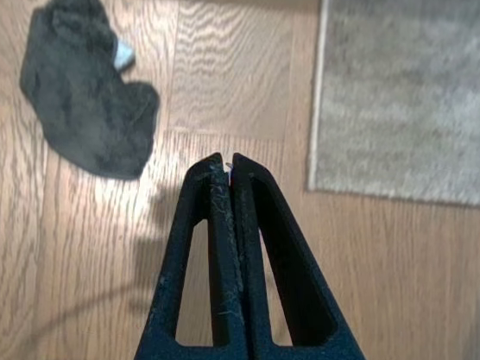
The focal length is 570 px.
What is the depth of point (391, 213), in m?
0.62
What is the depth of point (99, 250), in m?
0.61
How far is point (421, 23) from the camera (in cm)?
60.9
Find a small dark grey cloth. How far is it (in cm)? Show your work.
Location: (96, 110)
Endpoints: (35, 10), (138, 176)
Span in pixels = √((138 − 35)² + (176 − 10)²) = 195 px
Actual span ≈ 19.4 cm
Distance from the camera = focal length × actual span / span in pixels = 570 × 19.4 / 195 = 56.7 cm
